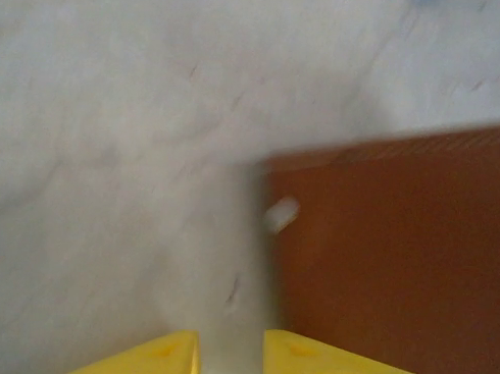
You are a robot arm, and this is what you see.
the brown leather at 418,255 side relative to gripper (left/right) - Right
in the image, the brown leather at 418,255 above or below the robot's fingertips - Above
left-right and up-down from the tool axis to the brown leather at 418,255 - Right by 4.1 centimeters; up by 2.3 centimeters
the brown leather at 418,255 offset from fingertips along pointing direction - 0.6 centimeters
